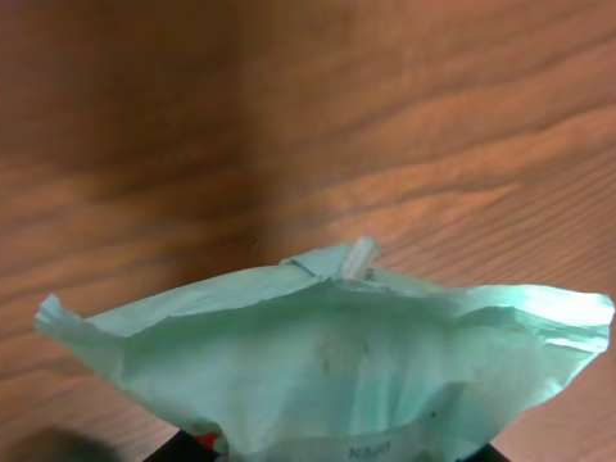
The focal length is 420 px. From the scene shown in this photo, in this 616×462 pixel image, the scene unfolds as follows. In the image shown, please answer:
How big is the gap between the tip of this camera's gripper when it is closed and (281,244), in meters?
0.081

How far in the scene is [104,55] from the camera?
0.148 metres

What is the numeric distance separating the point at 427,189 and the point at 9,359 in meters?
0.176

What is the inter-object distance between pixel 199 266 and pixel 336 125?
0.256ft

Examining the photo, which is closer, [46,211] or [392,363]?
[392,363]

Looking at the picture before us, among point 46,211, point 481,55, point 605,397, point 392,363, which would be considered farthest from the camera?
point 605,397

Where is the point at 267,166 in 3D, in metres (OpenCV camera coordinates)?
(-0.016, -0.025, 0.164)

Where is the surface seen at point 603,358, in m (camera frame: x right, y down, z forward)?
(0.159, 0.068, 0.216)

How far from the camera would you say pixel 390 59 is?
16.8 centimetres

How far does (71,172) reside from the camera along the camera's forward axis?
15.1 centimetres

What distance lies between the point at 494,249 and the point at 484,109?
0.207ft

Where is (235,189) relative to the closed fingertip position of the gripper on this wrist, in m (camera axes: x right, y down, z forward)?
(-0.030, -0.050, 0.068)

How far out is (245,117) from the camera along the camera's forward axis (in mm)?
160

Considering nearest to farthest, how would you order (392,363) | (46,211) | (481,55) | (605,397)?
(392,363)
(46,211)
(481,55)
(605,397)

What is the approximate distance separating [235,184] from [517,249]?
5.21 inches

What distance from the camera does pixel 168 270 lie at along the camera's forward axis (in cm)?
16.2

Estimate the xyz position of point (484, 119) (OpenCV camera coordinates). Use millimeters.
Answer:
(77, -49, 180)

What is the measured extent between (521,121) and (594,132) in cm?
4.1

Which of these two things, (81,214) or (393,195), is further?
(393,195)

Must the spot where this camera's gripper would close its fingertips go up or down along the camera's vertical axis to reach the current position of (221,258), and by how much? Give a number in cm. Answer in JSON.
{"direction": "up", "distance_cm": 2.3}

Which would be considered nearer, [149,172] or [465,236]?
[149,172]

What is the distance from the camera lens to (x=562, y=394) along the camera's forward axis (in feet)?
0.700

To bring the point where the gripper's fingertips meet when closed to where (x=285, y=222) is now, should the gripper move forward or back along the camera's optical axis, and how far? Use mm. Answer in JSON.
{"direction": "forward", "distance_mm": 73}

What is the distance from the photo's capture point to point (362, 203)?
174 mm

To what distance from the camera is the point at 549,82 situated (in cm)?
18.3

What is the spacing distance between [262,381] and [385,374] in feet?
0.078

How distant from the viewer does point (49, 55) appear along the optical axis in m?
0.145
